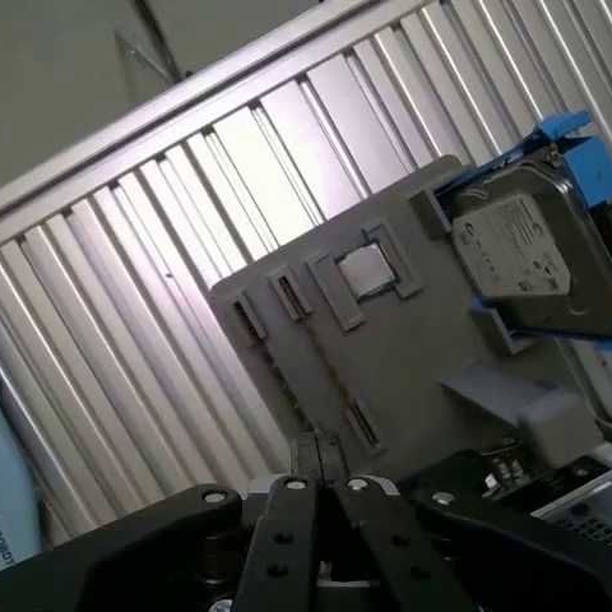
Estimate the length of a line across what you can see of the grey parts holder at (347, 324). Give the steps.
True size ≈ 16.9 cm
Opposite edges: (270, 407), (472, 295)
Apparent size = √((472 - 270)² + (407 - 295)²) = 231 px
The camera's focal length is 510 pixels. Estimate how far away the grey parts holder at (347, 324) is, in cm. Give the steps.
Depth = focal length · true size / apparent size = 510 · 16.9 / 231 = 37.3 cm
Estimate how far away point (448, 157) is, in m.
0.365
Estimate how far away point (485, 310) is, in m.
0.342
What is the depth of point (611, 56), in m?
0.366
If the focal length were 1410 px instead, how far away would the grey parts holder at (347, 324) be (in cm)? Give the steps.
Depth = focal length · true size / apparent size = 1410 · 16.9 / 231 = 103.2 cm
